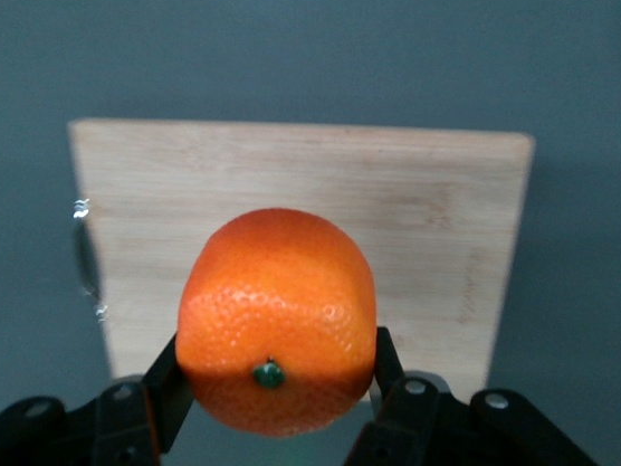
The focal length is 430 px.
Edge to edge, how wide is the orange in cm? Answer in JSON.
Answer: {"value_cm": 6.1}
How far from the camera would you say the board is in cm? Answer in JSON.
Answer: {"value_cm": 31.7}
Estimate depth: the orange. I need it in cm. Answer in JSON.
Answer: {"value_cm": 12.2}
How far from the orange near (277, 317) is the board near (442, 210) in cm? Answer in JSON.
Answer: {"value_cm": 22.3}
